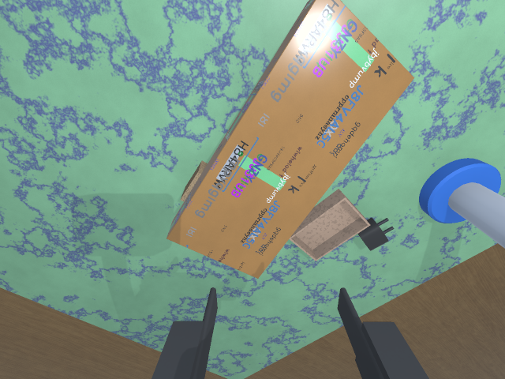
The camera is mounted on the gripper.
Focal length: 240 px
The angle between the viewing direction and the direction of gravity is 30 deg.
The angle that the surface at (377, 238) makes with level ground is 0 deg.
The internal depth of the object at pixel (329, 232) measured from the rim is 0.8 inches.
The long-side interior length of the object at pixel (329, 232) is 3.4 inches.
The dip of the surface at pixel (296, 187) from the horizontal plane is 10 deg.
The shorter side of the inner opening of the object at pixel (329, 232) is 2.2 inches.
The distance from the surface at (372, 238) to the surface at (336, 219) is 2.0 inches.
